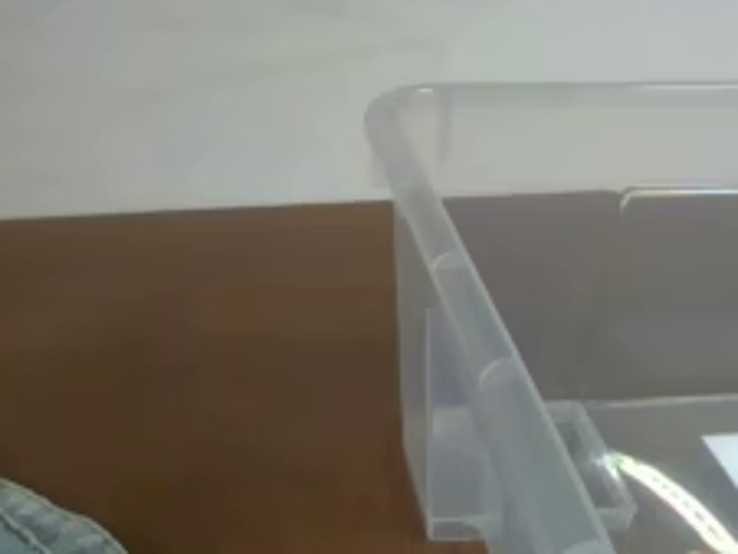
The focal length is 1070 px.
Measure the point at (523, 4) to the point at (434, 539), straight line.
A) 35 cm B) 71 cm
A
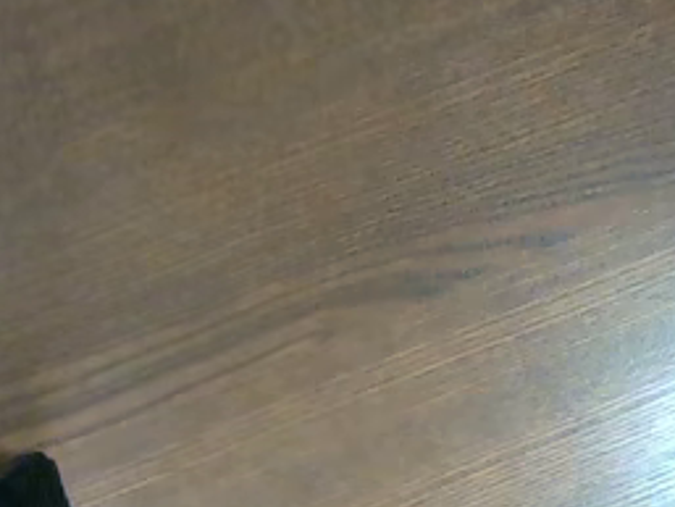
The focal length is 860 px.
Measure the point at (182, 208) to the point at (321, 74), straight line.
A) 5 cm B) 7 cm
B
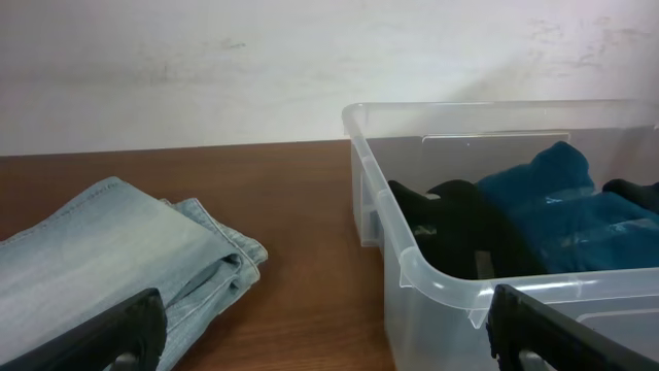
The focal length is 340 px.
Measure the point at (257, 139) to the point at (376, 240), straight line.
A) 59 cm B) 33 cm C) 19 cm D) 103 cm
B
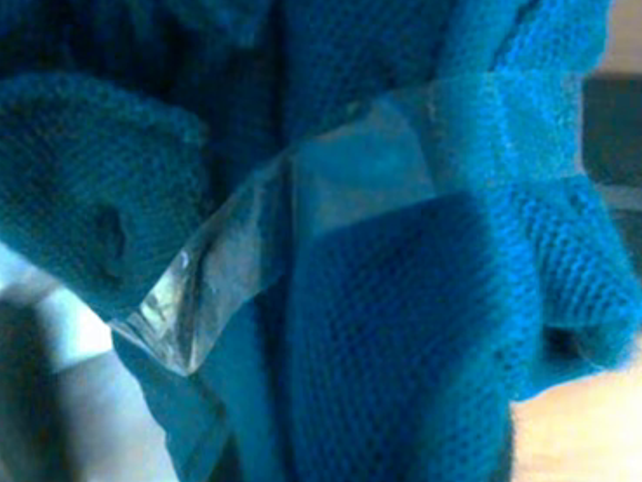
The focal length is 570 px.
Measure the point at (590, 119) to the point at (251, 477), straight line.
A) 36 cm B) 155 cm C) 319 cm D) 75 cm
A
